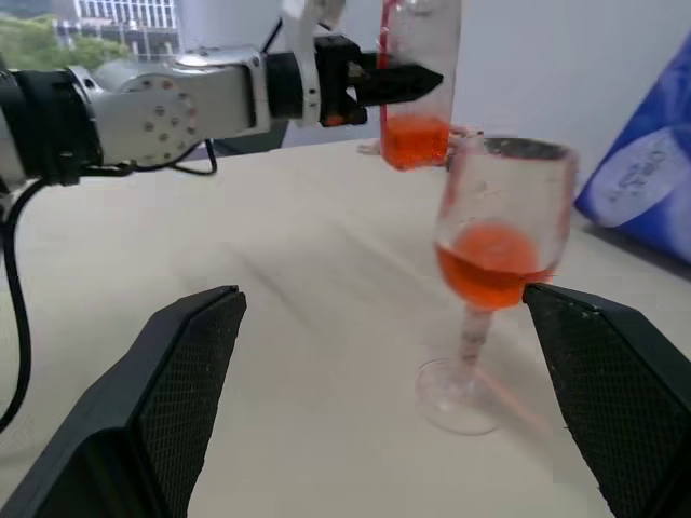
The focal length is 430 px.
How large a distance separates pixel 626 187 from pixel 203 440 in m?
0.54

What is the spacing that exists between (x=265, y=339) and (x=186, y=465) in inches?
10.45

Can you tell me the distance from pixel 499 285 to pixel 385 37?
19.9cm

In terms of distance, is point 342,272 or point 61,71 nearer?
point 61,71

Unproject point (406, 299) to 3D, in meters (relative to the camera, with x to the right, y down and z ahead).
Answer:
(0.060, 0.037, 0.387)

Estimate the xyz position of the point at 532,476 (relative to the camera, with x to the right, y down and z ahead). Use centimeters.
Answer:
(10.9, 12.4, 24.0)

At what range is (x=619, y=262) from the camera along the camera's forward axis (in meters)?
0.47

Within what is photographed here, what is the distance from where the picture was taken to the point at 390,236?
0.49m

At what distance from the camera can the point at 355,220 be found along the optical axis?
527 millimetres

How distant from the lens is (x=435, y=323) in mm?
359

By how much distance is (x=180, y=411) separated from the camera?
0.228 ft

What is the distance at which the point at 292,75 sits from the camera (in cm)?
28.2

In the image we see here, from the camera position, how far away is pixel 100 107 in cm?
23.9

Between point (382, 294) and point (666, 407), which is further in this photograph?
point (382, 294)

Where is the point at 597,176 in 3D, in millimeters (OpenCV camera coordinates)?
(307, -99, 503)

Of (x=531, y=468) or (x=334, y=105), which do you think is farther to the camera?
(x=334, y=105)

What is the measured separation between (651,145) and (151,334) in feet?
1.82

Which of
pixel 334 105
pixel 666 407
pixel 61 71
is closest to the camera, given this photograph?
pixel 666 407

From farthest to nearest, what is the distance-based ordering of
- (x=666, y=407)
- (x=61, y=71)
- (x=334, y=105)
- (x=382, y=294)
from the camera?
(x=382, y=294) → (x=334, y=105) → (x=61, y=71) → (x=666, y=407)

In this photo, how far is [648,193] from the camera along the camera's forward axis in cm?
45.7

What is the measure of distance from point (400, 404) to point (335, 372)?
0.05 meters

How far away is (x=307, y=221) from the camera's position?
1.697ft

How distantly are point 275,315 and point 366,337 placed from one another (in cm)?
7.9
